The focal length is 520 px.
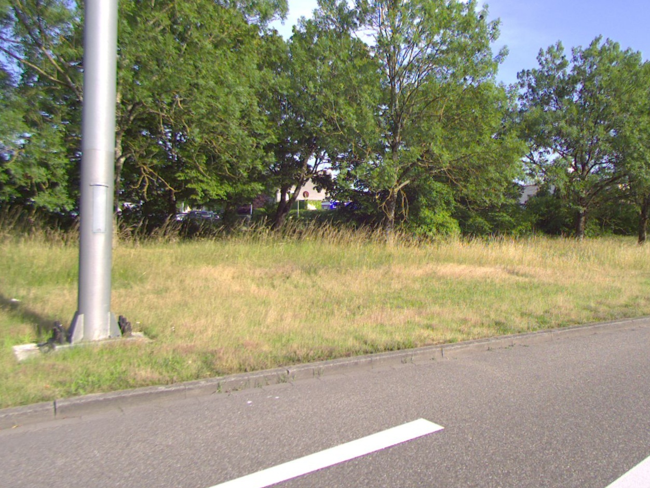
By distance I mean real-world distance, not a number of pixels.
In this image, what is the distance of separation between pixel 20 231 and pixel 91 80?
19.8 ft

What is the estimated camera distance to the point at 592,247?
21.7 m

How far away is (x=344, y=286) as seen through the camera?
1047 cm

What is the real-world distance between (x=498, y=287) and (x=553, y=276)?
302cm

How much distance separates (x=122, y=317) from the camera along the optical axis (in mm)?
7767

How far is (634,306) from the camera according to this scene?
28.0 feet

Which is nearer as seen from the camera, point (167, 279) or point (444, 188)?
point (167, 279)

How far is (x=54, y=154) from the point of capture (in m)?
18.0

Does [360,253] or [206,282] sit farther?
[360,253]

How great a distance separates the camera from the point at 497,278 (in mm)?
12427

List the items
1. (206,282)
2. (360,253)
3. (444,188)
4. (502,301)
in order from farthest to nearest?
(444,188), (360,253), (206,282), (502,301)

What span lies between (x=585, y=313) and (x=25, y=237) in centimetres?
1074

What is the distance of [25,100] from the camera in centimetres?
1177

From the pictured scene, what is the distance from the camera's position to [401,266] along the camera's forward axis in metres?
12.9

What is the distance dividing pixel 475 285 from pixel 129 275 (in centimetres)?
710

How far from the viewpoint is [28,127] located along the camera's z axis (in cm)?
1132

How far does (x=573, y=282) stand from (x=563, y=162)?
1443 centimetres

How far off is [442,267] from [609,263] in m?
8.22

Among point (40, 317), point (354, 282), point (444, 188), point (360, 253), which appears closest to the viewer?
point (40, 317)

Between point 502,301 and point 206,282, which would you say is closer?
point 502,301

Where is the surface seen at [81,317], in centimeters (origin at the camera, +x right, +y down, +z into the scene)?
(-279, 81, 623)

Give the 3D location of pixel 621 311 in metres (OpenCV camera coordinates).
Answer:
(4.96, 1.09, 8.28)

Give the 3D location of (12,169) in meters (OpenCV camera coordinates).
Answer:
(-5.74, -1.33, 9.99)
